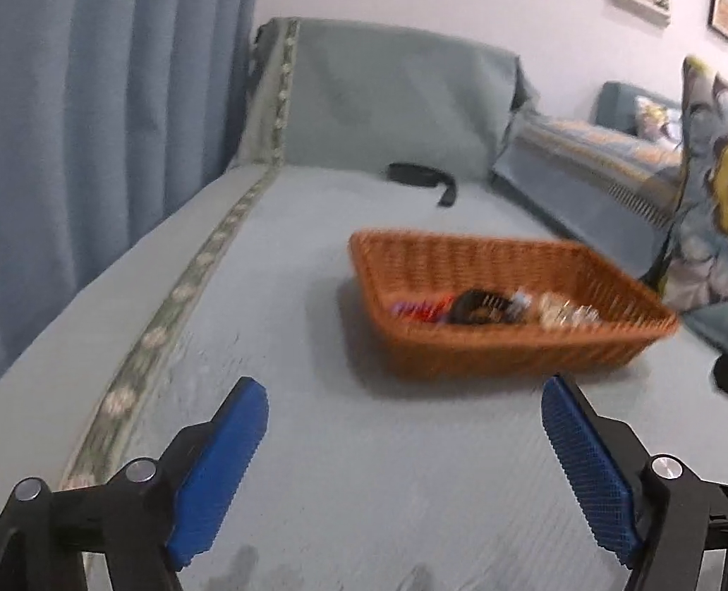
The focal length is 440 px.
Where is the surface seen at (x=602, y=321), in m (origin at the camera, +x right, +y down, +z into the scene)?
(0.255, 0.031, 0.417)

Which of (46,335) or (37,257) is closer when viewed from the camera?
(46,335)

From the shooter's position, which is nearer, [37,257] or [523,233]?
[37,257]

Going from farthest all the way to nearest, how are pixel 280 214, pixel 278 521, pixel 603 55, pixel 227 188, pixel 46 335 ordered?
pixel 603 55 > pixel 227 188 > pixel 280 214 > pixel 46 335 > pixel 278 521

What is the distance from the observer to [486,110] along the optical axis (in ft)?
3.864

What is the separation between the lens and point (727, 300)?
463 mm

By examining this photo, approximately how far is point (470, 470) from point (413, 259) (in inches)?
9.64

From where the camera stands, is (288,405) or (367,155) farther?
(367,155)

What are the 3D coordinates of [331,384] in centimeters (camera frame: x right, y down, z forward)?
(-2.5, 6.6, 32.0)

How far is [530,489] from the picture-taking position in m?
0.236

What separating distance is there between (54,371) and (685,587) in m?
0.402

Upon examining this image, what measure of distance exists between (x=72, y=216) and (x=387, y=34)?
1.007 metres

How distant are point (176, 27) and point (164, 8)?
85 millimetres

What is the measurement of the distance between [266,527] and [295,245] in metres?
0.415

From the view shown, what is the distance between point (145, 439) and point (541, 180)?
985 mm

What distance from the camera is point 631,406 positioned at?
1.021ft

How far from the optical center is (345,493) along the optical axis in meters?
0.231

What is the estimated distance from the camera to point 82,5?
1.322 ft

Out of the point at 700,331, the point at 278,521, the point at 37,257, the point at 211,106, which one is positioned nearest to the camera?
the point at 278,521

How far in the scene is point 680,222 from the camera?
494 mm

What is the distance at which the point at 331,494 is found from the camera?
230 millimetres

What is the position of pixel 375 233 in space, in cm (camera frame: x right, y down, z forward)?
(1.1, -6.2, 43.3)

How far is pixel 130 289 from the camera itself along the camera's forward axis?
433 millimetres
